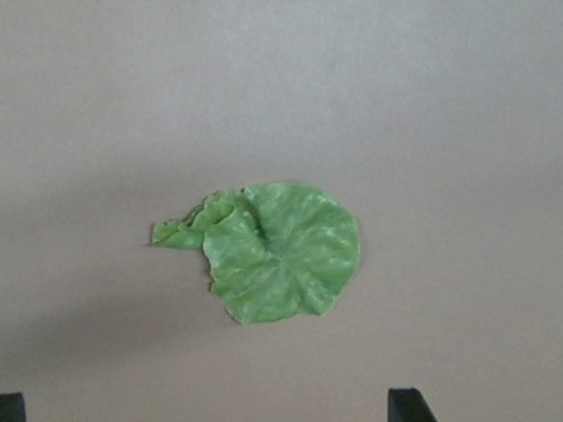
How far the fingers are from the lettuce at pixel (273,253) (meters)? The fingertips are 0.283m from the lettuce at pixel (273,253).
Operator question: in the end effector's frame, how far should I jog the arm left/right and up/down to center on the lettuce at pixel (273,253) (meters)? The alignment correction needed for the lettuce at pixel (273,253) in the gripper frame is 0.031m to the right and 0.029m down.
